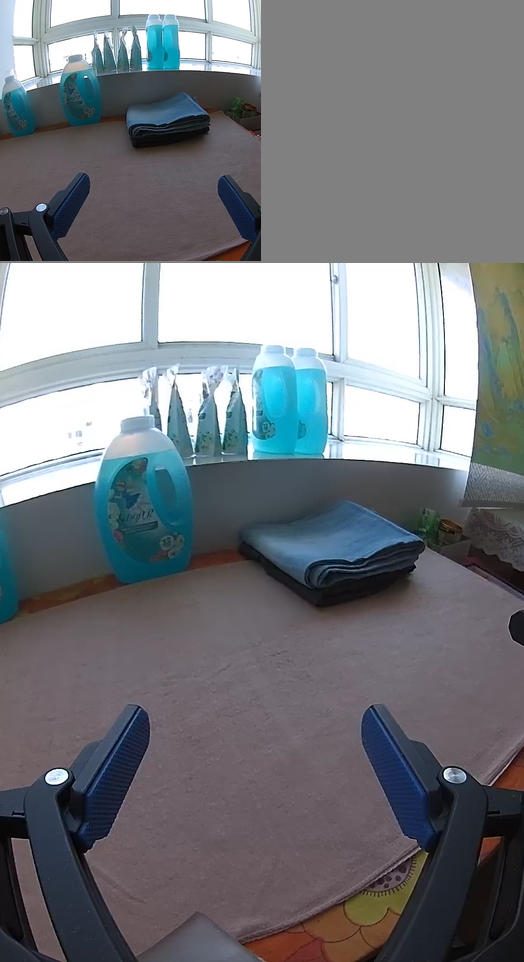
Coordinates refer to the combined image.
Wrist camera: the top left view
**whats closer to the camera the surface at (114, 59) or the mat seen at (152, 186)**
the mat seen at (152, 186)

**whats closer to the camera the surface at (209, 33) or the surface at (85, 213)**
the surface at (85, 213)

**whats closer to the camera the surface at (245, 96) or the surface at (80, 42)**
the surface at (245, 96)

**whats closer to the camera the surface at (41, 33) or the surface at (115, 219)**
the surface at (115, 219)

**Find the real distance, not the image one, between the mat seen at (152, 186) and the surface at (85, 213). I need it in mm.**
146 millimetres

